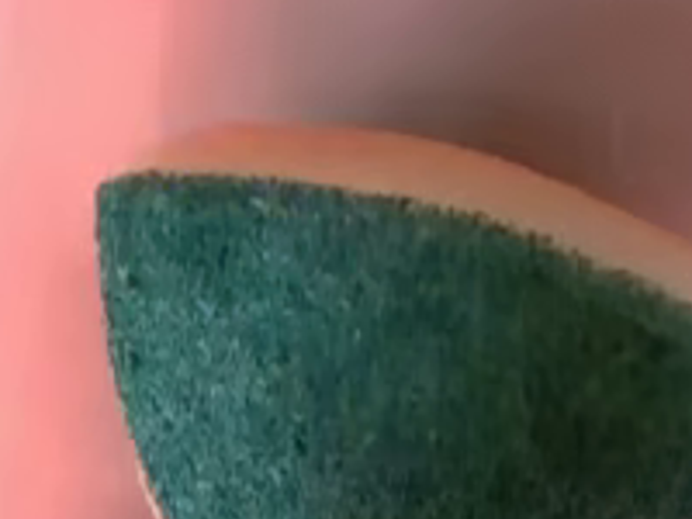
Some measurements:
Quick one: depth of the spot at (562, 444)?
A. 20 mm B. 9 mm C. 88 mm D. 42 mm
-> C. 88 mm
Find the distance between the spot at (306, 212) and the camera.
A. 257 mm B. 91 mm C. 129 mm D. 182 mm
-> B. 91 mm
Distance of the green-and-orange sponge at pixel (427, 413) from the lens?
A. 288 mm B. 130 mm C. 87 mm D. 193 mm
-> C. 87 mm
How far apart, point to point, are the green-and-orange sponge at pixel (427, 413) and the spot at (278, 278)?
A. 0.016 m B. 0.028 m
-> A. 0.016 m
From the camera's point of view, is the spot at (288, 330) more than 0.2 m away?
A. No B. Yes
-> A. No
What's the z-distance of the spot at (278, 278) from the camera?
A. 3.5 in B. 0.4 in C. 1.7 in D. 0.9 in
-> A. 3.5 in
